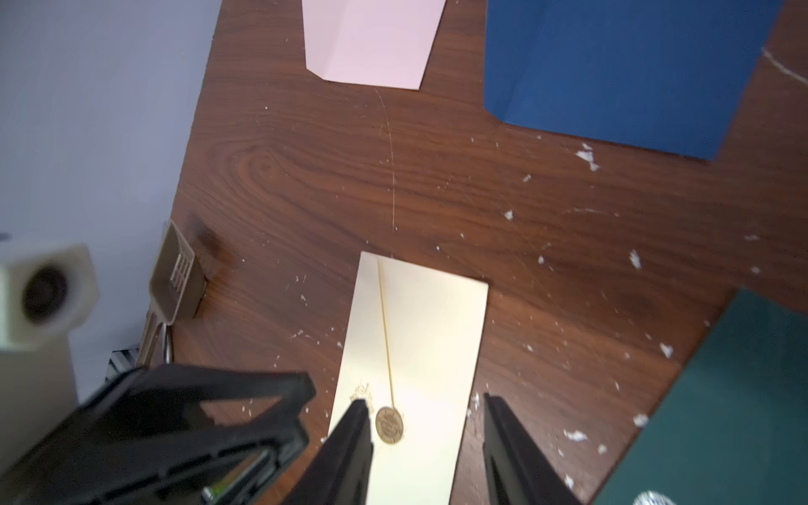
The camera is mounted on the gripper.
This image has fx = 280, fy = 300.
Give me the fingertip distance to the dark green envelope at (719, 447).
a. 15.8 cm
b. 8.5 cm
a.

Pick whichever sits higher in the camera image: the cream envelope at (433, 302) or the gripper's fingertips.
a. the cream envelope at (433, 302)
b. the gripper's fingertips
a.

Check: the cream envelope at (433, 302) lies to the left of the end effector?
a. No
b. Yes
a.

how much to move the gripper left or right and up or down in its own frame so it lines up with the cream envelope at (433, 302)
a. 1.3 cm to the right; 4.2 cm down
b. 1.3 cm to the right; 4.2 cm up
a.

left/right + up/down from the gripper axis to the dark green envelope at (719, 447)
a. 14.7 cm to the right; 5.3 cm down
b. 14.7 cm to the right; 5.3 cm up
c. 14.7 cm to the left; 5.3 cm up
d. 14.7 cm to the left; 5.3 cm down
a.

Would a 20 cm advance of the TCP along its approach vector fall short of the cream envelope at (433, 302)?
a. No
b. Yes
a.

